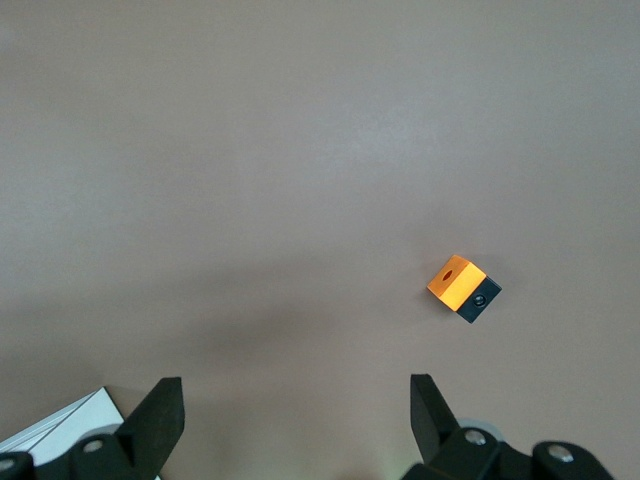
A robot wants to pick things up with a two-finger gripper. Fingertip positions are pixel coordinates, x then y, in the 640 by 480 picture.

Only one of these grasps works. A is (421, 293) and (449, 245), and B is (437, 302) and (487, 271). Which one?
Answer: B

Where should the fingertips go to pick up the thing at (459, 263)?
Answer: [[447, 311], [480, 265]]

